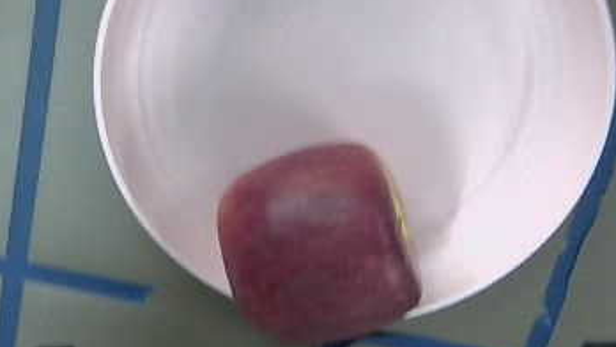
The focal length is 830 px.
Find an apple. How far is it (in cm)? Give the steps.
Position in the image: (315, 241)
Endpoints: (292, 153), (339, 340)
Size in pixels = sqrt((339 - 292)^2 + (340 - 153)^2) = 193 px
Actual size ≈ 7.2 cm
Depth = focal length * actual size / size in pixels = 830 * 7.2 / 193 = 31.0 cm
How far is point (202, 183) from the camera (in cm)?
35.1
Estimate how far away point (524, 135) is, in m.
0.34
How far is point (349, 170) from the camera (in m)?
0.30
